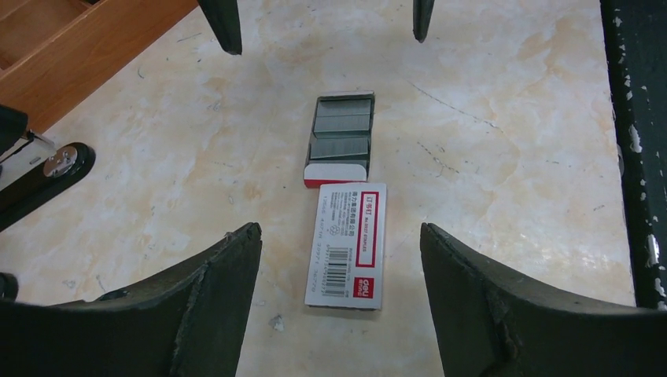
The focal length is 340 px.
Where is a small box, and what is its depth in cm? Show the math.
Position in the image: (344, 286)
Edge pixels: (343, 307), (349, 184)
Apparent size = √((349 − 343)² + (307 − 184)²) = 123 px
Actual size ≈ 6.7 cm
Distance = focal length × actual size ÷ apparent size = 340 × 6.7 ÷ 123 = 18.5 cm
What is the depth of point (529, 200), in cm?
18.3
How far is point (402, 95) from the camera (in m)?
0.233
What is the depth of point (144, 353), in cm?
6.1
